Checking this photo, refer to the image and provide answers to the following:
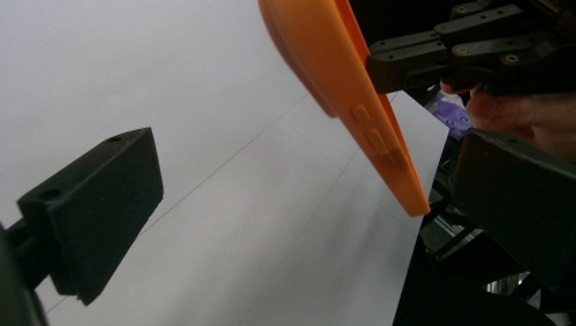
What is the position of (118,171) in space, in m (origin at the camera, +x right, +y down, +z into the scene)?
(-0.040, 0.002, 0.069)

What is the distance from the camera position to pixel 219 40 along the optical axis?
35.2 centimetres

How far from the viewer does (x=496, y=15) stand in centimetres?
16.2

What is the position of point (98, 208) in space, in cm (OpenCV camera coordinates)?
(-4.0, 1.0, 6.2)

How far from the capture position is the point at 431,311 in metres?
0.298

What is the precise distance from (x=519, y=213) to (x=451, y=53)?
0.114 m

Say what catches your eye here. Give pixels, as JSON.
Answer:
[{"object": "orange phone case", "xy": [340, 88]}]

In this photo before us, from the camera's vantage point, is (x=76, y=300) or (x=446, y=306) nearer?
(x=76, y=300)

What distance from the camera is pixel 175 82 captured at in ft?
0.943

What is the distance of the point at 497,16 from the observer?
0.528ft

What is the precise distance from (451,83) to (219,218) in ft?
0.602

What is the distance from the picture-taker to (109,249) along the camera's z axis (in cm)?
6.6

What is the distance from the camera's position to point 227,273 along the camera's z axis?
213 millimetres

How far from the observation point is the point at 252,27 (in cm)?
39.6

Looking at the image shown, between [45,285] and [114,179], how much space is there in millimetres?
152

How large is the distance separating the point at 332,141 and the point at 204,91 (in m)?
0.151

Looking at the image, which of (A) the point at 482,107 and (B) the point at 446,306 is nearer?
(A) the point at 482,107

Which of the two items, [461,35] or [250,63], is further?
[250,63]
